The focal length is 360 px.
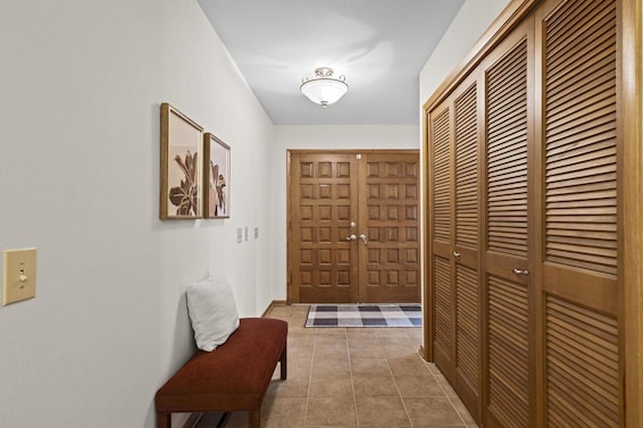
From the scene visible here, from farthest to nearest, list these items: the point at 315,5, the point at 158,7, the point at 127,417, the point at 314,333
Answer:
the point at 314,333 → the point at 315,5 → the point at 158,7 → the point at 127,417

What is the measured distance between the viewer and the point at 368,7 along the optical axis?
222 centimetres

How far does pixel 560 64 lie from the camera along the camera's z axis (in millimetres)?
1317

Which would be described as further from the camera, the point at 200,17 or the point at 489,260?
the point at 200,17

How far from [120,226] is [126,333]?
1.37 feet

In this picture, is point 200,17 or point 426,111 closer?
point 200,17

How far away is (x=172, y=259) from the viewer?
185 centimetres

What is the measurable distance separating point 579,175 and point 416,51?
6.49 feet

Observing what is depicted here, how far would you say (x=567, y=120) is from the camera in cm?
127

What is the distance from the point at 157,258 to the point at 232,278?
4.37ft

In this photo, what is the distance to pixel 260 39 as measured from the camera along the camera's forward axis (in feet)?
8.66

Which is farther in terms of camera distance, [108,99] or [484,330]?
[484,330]

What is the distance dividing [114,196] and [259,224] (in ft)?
9.48

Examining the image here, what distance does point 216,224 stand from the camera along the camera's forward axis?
8.54 feet

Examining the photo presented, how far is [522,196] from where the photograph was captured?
5.13 feet

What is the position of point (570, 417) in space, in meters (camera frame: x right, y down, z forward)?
(0.88, 0.72, 1.23)

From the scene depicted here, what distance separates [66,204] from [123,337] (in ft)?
1.91

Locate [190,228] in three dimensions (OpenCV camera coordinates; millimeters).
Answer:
(-744, 85, 2099)

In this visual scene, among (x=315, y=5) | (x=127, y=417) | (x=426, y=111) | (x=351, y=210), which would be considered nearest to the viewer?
(x=127, y=417)

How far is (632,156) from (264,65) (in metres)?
2.74

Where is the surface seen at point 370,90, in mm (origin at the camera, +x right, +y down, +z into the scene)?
(505, -1250, 3662)

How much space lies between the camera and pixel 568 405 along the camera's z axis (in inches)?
49.0

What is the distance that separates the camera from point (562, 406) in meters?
1.28
